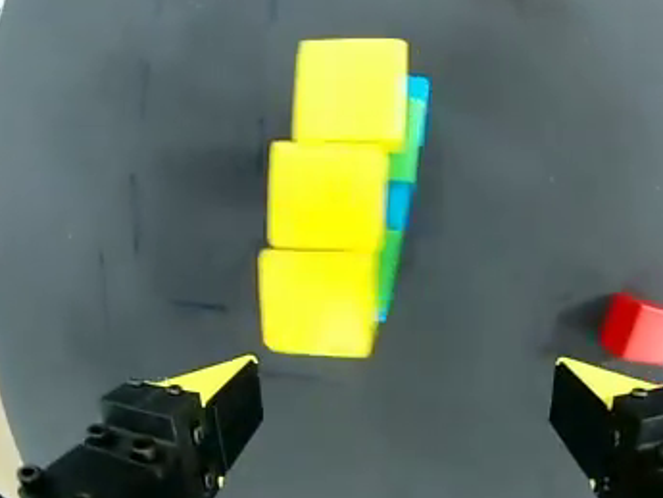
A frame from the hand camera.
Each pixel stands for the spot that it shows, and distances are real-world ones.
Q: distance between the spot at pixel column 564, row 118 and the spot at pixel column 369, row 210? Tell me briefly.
Roughly 0.136 meters.
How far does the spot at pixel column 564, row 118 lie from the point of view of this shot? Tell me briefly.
Estimated at 0.174 meters.
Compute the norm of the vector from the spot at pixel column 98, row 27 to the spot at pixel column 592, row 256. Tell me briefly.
Looks like 0.343 meters.
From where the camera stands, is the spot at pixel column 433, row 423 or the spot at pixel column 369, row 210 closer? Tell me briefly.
Going with the spot at pixel column 369, row 210.
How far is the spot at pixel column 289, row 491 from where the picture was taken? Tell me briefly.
I'd estimate 0.225 meters.
